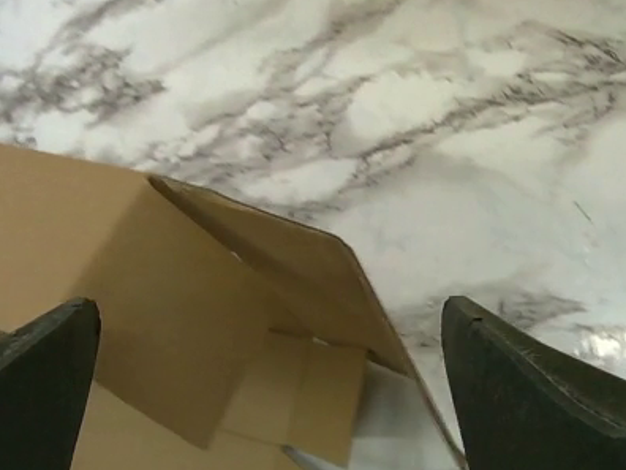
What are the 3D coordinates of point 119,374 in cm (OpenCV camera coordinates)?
(-5.6, 4.0, 17.8)

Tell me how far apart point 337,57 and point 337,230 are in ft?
0.379

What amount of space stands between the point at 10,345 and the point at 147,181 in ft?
0.264

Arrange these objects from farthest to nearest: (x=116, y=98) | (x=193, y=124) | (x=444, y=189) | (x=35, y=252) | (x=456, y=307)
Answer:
(x=116, y=98) → (x=193, y=124) → (x=444, y=189) → (x=35, y=252) → (x=456, y=307)

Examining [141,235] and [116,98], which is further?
[116,98]

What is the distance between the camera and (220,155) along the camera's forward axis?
409 mm

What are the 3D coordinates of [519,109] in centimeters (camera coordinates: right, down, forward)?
(11.3, -6.9, 34.3)

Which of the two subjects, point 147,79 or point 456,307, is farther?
point 147,79

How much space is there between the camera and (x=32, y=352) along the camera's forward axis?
110 millimetres

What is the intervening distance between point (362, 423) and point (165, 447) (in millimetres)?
120

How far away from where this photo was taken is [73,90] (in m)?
0.480

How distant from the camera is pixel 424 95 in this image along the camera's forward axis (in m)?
0.367

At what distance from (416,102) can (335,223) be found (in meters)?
0.086

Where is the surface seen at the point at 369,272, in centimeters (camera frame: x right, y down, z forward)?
(3.1, 2.1, 34.9)

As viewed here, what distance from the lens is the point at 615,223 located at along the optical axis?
309 millimetres

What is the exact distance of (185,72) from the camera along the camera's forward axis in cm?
44.2

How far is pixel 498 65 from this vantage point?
355 mm

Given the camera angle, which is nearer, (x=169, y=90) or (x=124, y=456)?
(x=124, y=456)

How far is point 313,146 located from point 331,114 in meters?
0.023

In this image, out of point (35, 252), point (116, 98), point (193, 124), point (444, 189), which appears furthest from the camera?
point (116, 98)

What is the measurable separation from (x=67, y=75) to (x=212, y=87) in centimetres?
14.3

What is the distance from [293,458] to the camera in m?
0.334

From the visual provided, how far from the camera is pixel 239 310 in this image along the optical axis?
0.741 feet
